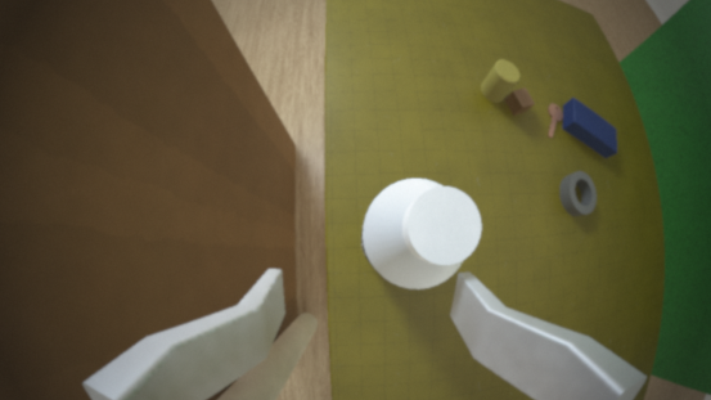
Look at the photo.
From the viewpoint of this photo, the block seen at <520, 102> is 25.8 centimetres away.
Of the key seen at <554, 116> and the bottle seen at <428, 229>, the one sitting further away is the key.
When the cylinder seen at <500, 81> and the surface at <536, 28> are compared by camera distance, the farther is the surface at <536, 28>.
